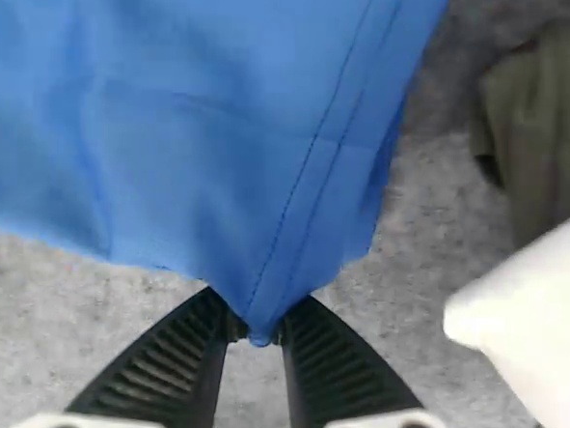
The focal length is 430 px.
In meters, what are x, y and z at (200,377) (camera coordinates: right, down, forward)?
(-0.018, 0.034, 0.090)

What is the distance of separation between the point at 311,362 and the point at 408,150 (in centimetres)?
8.9

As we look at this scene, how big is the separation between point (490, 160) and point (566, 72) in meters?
0.033

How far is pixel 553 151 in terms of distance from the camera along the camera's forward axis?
113 mm

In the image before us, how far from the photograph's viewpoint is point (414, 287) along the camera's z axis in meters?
0.185

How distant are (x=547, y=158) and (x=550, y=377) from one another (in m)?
0.058

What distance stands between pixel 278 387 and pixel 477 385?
98 millimetres

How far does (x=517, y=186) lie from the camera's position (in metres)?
0.121

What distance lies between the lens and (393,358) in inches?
8.15

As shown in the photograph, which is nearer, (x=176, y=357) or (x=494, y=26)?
(x=176, y=357)

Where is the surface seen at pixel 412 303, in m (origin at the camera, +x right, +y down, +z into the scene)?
(0.056, 0.039, 0.190)

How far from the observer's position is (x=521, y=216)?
0.405 ft

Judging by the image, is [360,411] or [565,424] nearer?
[360,411]

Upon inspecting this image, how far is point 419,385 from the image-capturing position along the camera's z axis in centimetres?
21.5

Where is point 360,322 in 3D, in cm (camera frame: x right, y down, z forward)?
(3.4, 4.9, 19.6)

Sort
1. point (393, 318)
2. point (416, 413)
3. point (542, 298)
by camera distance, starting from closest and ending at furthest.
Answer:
point (416, 413) → point (542, 298) → point (393, 318)

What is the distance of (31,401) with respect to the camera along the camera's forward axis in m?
0.233

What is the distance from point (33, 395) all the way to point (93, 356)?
0.050 meters

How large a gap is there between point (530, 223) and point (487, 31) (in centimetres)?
6.2

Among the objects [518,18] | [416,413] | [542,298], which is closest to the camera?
[416,413]

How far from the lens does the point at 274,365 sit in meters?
0.212

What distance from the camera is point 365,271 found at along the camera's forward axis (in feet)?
0.599

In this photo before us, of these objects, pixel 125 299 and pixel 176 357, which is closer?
pixel 176 357
